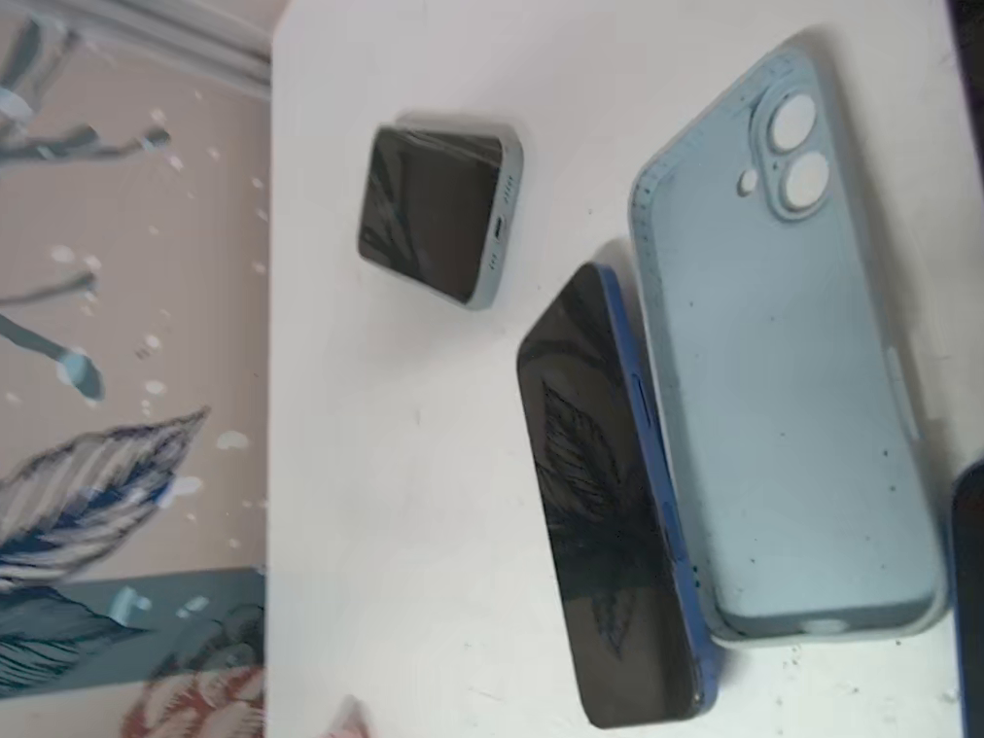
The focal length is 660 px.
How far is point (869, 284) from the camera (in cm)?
16.8
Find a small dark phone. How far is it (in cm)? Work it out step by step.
Location: (619, 553)
Opposite edges: (570, 280), (656, 720)
Size in pixels = √((656 − 570)² + (720 − 280)²) = 448 px
Actual size ≈ 14.8 cm
Distance = focal length × actual size / size in pixels = 660 × 14.8 / 448 = 21.8 cm
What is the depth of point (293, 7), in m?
0.557
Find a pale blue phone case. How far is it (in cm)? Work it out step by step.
Location: (789, 424)
Opposite edges: (714, 106), (835, 637)
Size in pixels = √((835 − 714)² + (637 − 106)²) = 545 px
Actual size ≈ 15.6 cm
Distance = focal length × actual size / size in pixels = 660 × 15.6 / 545 = 18.9 cm
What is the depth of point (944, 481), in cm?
15.7
